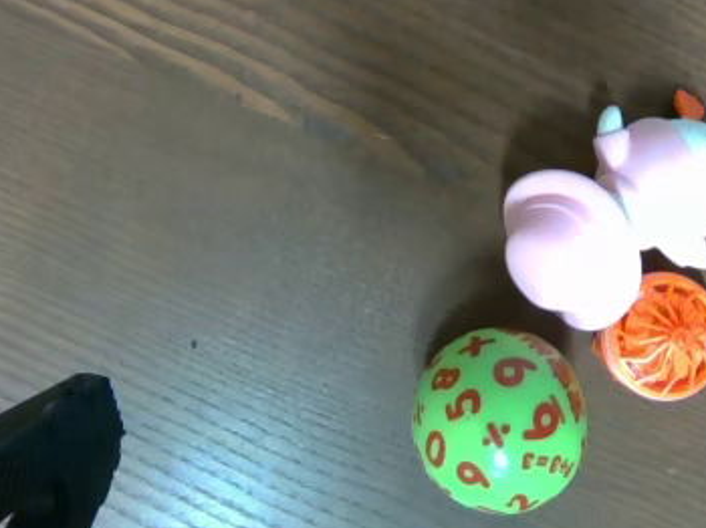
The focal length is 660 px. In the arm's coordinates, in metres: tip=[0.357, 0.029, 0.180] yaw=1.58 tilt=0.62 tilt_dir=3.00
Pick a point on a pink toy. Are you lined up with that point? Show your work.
Pink toy: pixel (658, 202)
Where the gripper would land if lowered straight down: (368, 324)
Gap right in the picture ≈ 0.112 m
Gap up in the picture ≈ 0.050 m
Picture right, in the arm's axes = (cos(yaw), sin(yaw)) = (cos(1.58), sin(1.58)) = (-0.009, 1.000)
Picture up, in the arm's axes = (-sin(yaw), cos(yaw)) = (-1.000, -0.009)
Move = gap right * picture right + gap up * picture up = 0.112 * (-0.009, 1.000) + 0.050 * (-1.000, -0.009) = (-0.051, 0.112) m
Goal = tip + move = (0.357, 0.029) + (-0.051, 0.112) = (0.306, 0.141) m
Distance to move = sqrt((-0.051)^2 + 0.112^2) = 0.123 m
Lined up (within 0.02 m)? 0.123 >= 0.02, so no
